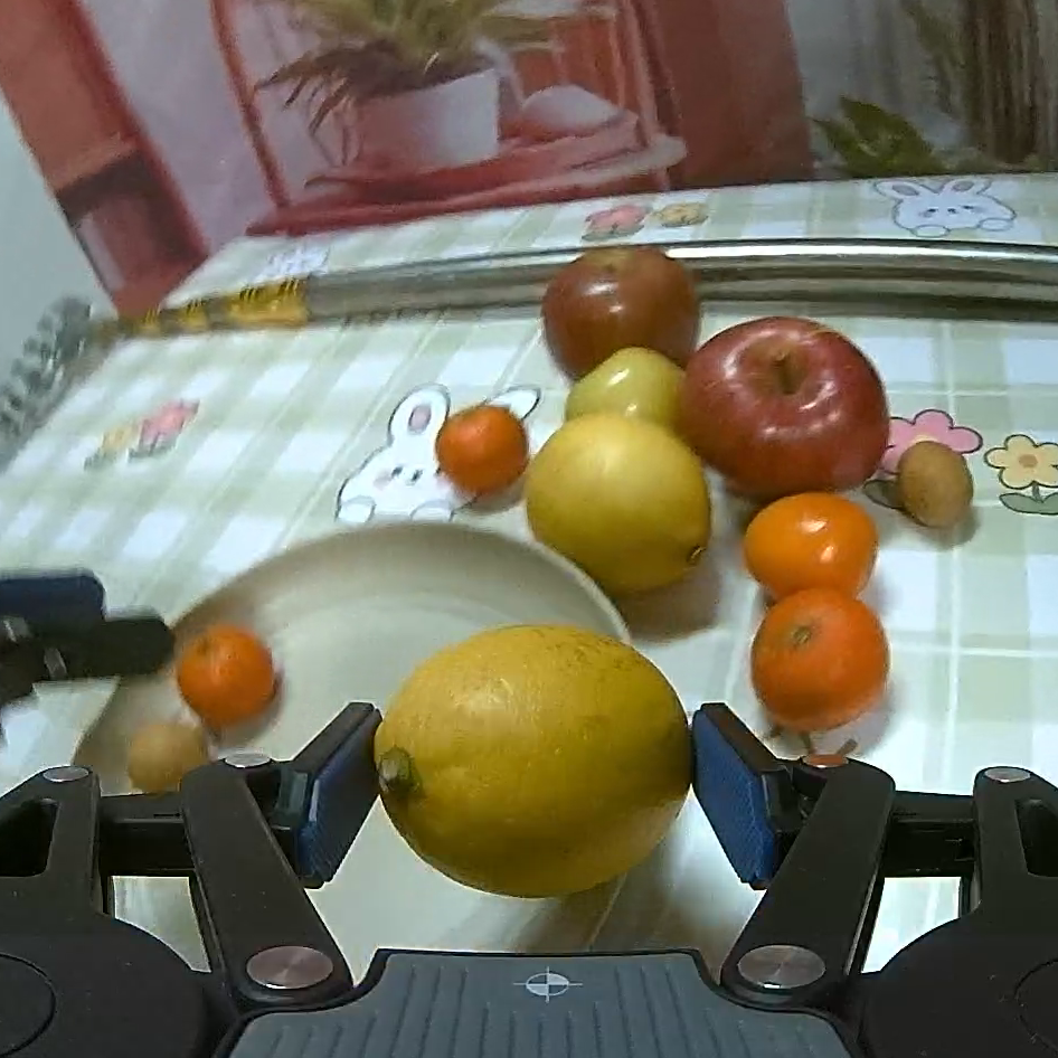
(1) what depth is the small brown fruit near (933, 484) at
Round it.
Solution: It's 25 cm away.
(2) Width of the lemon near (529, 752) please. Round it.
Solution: roughly 5 cm
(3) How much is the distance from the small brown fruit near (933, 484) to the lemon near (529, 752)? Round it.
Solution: 18 cm or so.
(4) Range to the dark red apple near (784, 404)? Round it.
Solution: 25 cm or so.
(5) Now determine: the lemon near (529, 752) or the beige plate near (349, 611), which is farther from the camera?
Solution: It's the beige plate.
